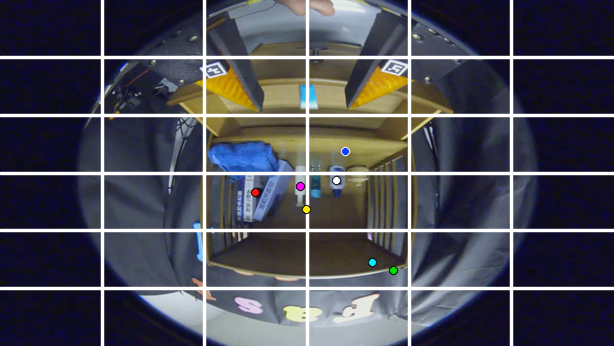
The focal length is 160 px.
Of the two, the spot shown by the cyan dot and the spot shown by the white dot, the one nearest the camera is the spot shown by the cyan dot.
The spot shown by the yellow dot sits sixty-six centimetres from the camera.
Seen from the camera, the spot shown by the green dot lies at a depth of fifty-six centimetres.
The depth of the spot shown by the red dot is fifty-four centimetres.
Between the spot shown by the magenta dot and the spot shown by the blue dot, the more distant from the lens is the spot shown by the magenta dot.
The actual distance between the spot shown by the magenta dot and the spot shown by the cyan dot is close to forty-two centimetres.
